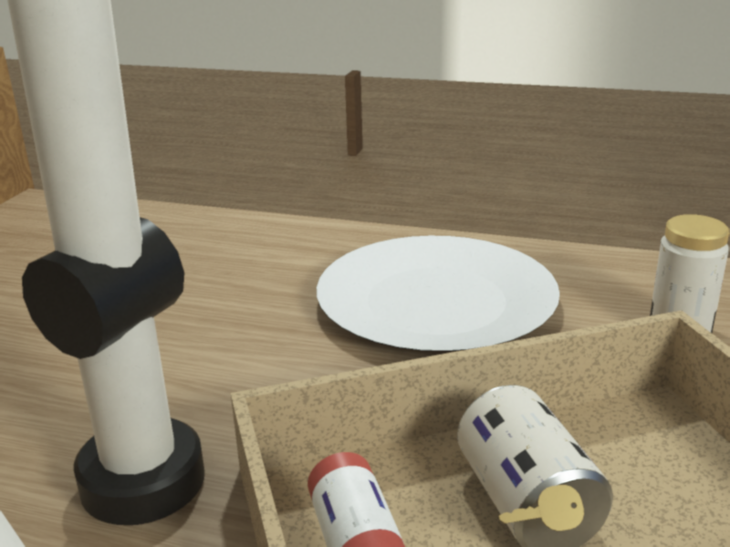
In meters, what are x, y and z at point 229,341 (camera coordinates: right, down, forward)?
(-0.139, 0.070, 0.844)

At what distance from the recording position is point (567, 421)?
70.7 centimetres

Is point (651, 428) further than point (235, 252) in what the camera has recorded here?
No

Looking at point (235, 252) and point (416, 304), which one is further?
point (235, 252)

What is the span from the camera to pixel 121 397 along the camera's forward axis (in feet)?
1.909

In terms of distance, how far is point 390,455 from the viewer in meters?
0.674

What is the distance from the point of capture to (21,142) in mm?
1226

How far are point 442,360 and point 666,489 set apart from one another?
7.74 inches

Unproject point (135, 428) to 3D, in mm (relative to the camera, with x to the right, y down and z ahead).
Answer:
(-166, 112, 596)

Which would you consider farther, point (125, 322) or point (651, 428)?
point (651, 428)

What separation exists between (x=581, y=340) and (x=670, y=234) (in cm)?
16.5

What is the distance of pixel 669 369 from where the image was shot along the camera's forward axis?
2.435 feet

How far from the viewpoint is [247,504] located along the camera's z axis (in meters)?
0.631

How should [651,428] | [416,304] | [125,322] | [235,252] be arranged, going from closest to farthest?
[125,322] < [651,428] < [416,304] < [235,252]

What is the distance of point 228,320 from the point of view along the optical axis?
2.894 feet

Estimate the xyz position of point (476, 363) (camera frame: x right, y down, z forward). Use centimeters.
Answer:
(9.2, 7.4, 67.6)

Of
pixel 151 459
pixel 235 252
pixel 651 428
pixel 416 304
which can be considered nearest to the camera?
pixel 151 459

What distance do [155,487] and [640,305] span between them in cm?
54.6

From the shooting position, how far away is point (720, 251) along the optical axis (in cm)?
77.2

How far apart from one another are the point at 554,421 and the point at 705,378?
7.05 inches

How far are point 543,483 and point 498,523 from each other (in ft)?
0.262

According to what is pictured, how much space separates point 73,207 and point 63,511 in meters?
0.256

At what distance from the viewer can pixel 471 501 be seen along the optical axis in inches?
24.54
